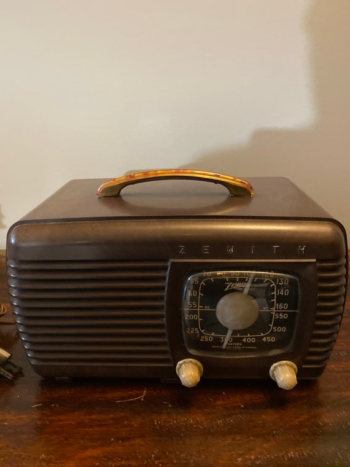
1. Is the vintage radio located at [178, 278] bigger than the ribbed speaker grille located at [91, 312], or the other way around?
the vintage radio
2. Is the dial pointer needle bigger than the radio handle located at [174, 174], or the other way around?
the radio handle
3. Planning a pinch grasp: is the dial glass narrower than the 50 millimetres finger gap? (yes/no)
no
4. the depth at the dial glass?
541 millimetres
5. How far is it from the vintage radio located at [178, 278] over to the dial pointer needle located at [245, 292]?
59 millimetres
